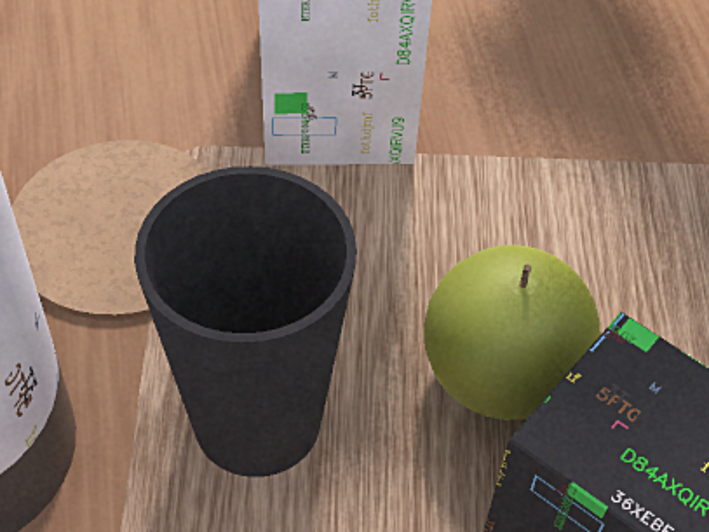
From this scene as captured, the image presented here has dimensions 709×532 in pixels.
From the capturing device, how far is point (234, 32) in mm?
578

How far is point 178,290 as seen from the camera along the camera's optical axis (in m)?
0.407

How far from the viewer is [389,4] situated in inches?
18.12

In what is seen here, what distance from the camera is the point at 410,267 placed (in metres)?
0.499

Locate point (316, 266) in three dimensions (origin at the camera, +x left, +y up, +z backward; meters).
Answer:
(0.013, 0.000, -0.408)

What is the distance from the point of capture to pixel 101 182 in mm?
515

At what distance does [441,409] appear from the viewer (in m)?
0.460

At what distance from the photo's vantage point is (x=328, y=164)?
0.531m

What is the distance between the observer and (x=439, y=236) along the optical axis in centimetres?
50.9

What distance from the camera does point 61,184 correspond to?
514 mm
